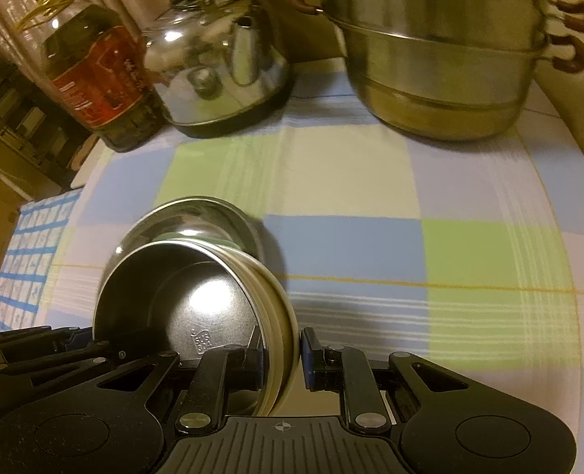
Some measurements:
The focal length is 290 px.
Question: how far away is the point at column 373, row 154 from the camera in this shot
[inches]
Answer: approx. 13.4in

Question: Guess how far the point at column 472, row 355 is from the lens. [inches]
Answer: approx. 8.2in

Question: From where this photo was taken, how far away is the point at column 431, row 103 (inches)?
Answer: approx. 10.6in

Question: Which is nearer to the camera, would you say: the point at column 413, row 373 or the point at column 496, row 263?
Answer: the point at column 413, row 373

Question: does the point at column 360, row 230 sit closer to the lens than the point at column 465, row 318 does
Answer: no

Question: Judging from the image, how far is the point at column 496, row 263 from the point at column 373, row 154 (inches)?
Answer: approx. 7.4in

